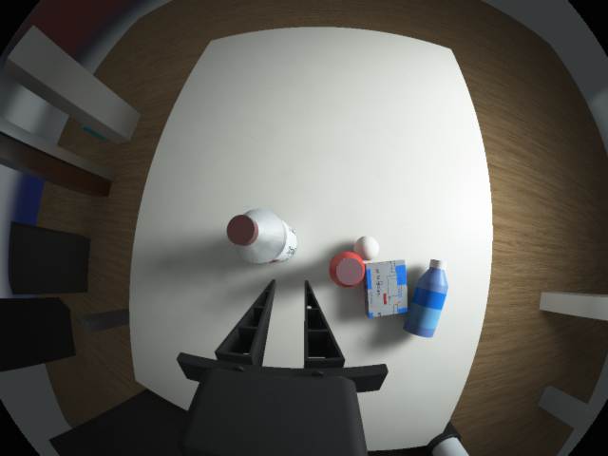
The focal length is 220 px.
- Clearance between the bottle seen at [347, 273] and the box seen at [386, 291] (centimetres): 1.0 cm
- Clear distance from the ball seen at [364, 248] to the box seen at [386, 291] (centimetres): 0.5 cm
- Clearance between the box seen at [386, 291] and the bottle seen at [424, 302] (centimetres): 0.6 cm
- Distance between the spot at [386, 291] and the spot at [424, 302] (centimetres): 6.5 cm
